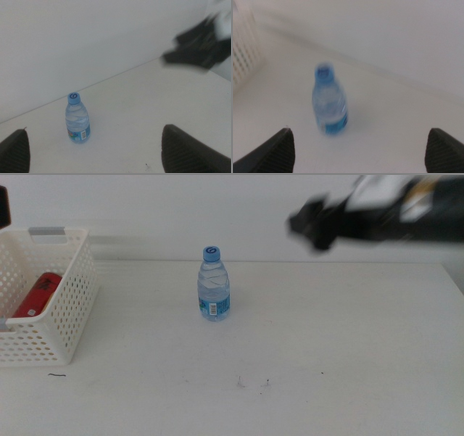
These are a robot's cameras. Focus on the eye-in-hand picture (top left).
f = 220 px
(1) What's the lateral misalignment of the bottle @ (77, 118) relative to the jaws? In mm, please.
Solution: Left 32 mm
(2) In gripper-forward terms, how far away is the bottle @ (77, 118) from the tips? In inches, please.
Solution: 15.4 in
